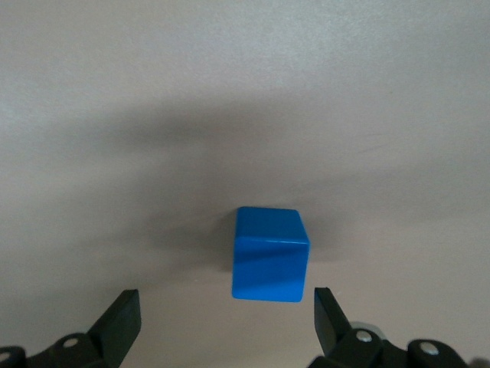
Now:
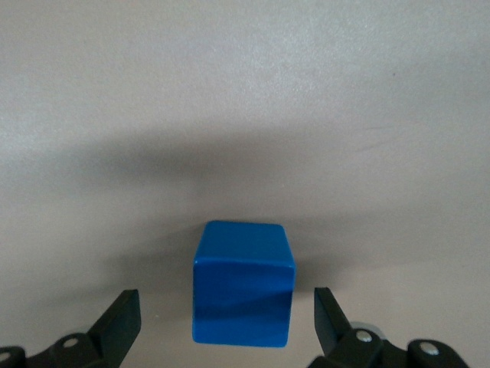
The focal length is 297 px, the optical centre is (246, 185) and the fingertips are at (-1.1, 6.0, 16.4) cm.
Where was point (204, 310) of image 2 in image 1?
[240, 274]
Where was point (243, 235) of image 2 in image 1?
[268, 219]
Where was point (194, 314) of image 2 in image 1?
[232, 277]
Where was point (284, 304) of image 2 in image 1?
[301, 272]
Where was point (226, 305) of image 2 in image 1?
[257, 271]
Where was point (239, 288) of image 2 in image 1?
[268, 259]
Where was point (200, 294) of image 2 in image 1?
[238, 263]
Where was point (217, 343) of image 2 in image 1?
[250, 298]
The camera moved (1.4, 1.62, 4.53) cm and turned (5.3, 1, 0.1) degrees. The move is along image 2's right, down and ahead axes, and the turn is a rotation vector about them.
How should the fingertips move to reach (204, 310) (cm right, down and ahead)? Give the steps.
In image 1: (240, 274)
Lens distortion: small
Without the rotation = (240, 274) rotated by (-5.3, -1, -0.1) degrees = (235, 305)
Shift in x = 235 − 204 = 31 px
Pixels from centre = 235 − 246 = -11 px
Depth = (focal length × move right − pixels from centre × move ahead) ÷ shift = (297 × 1.4 − (-11) × 4.53) ÷ 31 = (415.8 − (-49.83)) ÷ 31 = 465.63 ÷ 31 = 15.0 cm
Right of the camera = (x − centre x) × depth ÷ focal length = (204 − 246) × 15.0 ÷ 297 = -2.1 cm
Down from the camera = (y − centre y) × depth ÷ focal length = (310 − 185) × 15.0 ÷ 297 = 6.3 cm
From the fingertips = (right, down, depth) − fingertips = (-2.1, 6.3, 15.0) − (-1.1, 6.0, 16.4) = (-1.0, 0.3, -1.4) cm
Between the fingers? yes
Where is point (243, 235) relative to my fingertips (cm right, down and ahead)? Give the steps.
In image 1: (268, 219)
Lens distortion: small
Without the rotation = (268, 219) rotated by (-5.3, -1, -0.1) degrees = (263, 247)
Shift in x = 263 − 243 = 20 px
Pixels from centre = 263 − 246 = 17 px
Depth = (focal length × move right − pixels from centre × move ahead) ÷ shift = (297 × 1.4 − 17 × 4.53) ÷ 20 = (415.8 − 77.01) ÷ 20 = 338.79 ÷ 20 = 16.9 cm
Right of the camera = (x − centre x) × depth ÷ focal length = (243 − 246) × 16.9 ÷ 297 = -0.2 cm
Down from the camera = (y − centre y) × depth ÷ focal length = (235 − 185) × 16.9 ÷ 297 = 2.8 cm
From the fingertips = (right, down, depth) − fingertips = (-0.2, 2.8, 16.9) − (-1.1, 6.0, 16.4) = (0.9, -3.2, 0.5) cm
Between the fingers? no
